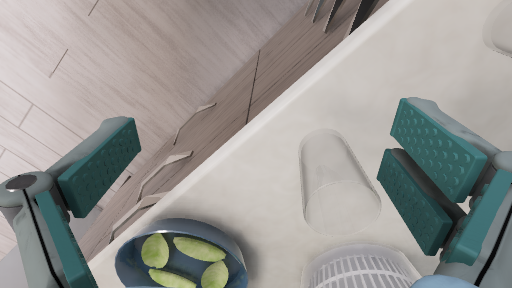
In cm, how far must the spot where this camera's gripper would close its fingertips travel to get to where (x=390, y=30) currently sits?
22.5

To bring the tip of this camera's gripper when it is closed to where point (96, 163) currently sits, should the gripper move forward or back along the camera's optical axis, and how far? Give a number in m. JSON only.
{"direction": "back", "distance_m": 0.030}

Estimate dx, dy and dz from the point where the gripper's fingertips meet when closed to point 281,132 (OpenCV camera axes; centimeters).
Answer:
(2.9, -1.1, 20.7)

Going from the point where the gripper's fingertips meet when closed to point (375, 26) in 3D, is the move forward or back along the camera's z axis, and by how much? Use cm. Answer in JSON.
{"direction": "forward", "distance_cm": 14.3}

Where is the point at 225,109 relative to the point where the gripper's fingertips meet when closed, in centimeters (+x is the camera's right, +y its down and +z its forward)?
(-8.2, -8.6, 56.3)

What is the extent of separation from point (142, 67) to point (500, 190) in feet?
4.41

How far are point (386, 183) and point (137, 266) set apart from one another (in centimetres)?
49.0

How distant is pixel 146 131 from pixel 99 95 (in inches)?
10.72

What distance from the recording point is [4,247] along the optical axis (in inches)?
76.31

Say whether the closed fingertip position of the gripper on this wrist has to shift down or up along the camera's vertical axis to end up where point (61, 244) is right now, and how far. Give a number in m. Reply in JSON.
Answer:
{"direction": "down", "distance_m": 0.027}

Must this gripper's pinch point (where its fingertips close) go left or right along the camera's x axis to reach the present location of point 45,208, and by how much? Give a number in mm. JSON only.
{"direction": "left", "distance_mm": 61}

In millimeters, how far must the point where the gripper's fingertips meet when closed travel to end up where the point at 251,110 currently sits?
365

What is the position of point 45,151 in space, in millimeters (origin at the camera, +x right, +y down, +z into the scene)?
(-1170, 42, 1488)

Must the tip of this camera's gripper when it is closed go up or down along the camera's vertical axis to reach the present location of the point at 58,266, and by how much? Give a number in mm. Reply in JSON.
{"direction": "down", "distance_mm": 30}

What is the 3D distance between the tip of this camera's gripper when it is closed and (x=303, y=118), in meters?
0.20

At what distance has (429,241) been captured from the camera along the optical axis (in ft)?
0.32

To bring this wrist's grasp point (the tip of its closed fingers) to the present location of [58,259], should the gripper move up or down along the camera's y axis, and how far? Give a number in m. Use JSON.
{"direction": "down", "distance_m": 0.030}

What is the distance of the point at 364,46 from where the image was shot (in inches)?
11.08

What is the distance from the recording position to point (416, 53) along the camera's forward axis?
0.28 m

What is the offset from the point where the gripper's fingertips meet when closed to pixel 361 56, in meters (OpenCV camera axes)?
(0.110, -0.090, 0.156)
